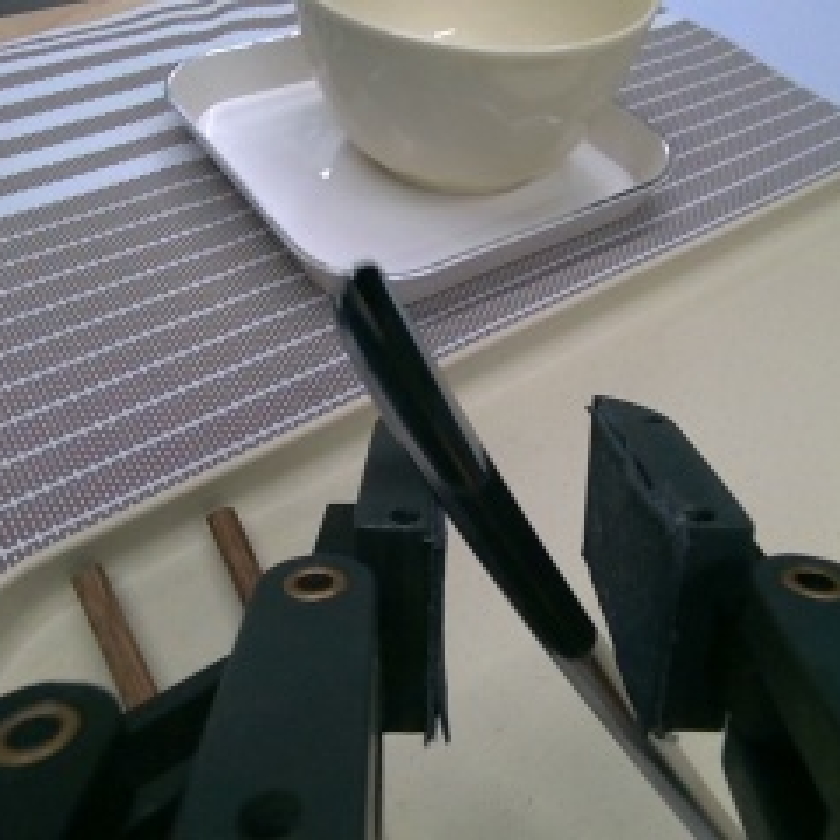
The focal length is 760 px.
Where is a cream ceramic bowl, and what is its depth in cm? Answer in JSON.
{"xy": [467, 82], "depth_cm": 21.6}
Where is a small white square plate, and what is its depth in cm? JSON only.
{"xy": [351, 218], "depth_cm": 26.1}
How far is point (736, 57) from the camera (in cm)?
37.2
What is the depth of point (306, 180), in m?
0.273
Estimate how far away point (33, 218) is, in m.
0.252
